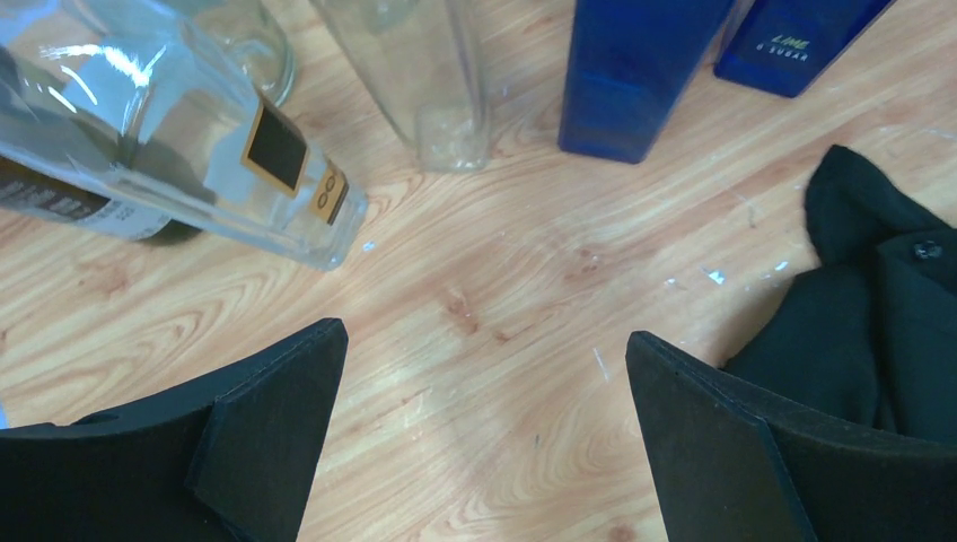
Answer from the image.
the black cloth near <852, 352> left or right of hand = right
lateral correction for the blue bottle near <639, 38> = right
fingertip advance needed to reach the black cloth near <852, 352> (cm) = 5.9
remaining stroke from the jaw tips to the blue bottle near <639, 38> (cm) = 12.7
